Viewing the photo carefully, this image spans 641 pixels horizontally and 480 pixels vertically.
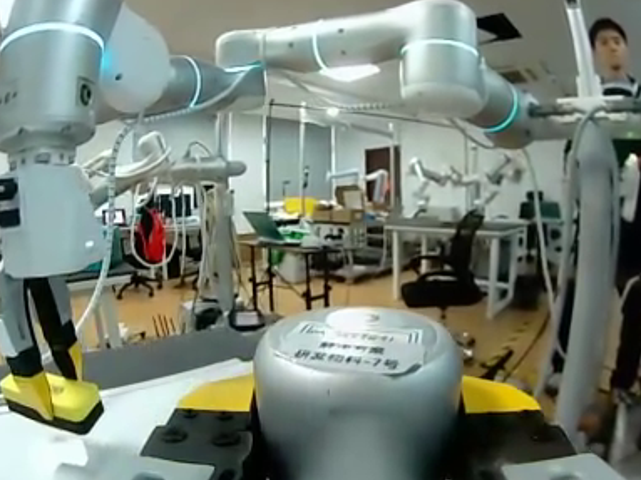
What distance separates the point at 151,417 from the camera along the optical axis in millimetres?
327

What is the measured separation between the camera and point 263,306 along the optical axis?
9.130 ft

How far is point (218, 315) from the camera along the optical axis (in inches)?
84.95

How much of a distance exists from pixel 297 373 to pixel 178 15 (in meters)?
3.383

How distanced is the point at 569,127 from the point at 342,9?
2.583m

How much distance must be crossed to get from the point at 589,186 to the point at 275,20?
301.0cm

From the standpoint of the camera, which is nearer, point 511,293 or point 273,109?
point 511,293

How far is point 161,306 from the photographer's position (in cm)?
322.1

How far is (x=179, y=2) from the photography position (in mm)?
2276

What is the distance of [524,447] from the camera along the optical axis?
5.9 cm

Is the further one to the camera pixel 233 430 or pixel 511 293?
pixel 511 293

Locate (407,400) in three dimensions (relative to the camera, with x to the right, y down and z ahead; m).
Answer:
(0.017, 0.033, 0.065)

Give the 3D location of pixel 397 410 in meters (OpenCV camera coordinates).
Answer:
(0.015, 0.035, 0.064)

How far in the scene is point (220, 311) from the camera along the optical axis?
7.127 ft

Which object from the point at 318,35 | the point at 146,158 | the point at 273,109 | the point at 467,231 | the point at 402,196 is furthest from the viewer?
the point at 402,196

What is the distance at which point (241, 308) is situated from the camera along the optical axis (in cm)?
217.1

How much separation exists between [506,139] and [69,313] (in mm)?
819

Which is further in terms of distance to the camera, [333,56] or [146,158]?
[146,158]

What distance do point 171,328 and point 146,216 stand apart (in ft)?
5.727

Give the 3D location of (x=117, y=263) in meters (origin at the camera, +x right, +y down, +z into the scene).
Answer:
(-0.880, 0.105, 1.352)

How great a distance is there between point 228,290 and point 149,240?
2.028 metres

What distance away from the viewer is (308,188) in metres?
5.133

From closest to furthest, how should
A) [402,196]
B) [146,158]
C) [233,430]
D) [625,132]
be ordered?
[233,430] < [625,132] < [146,158] < [402,196]
